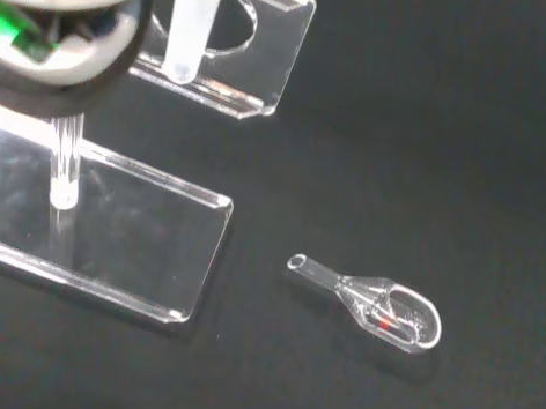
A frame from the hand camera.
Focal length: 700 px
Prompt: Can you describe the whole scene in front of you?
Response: Several clear, transparent items are on a dark, plain surface. A flat clear piece with an upright tube is on the left, another clear piece with a round hole is near the top, and a small scoop-like vessel lies by itself at the lower right. A rounded dark and pale part with a green glow shows at the upper left corner.

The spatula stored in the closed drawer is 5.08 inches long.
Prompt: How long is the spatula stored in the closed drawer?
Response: The spatula in the closed drawer is 5.08 inches long.

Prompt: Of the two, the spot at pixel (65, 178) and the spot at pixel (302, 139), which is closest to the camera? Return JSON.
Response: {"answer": "spot at pixel (65, 178)"}

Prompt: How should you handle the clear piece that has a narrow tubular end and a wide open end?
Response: Grip it gently and keep it level, because it looks fragile and could crack or spill anything inside.

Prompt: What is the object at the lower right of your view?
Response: It is a small, clear, scoop-shaped vessel with a narrow tube at one end, like a weighing funnel.

